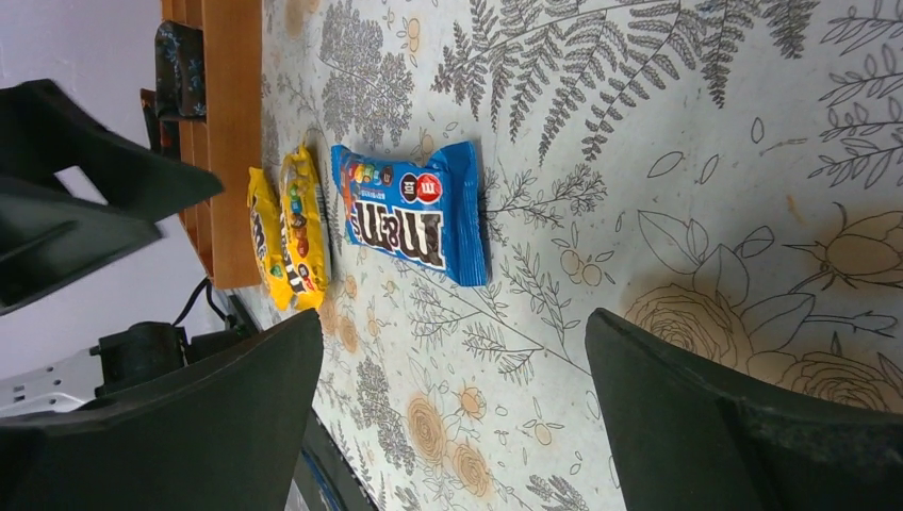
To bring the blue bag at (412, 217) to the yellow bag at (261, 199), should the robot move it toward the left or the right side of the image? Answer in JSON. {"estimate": "left"}
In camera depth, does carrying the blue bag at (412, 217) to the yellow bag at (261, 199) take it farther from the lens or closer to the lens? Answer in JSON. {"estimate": "farther"}
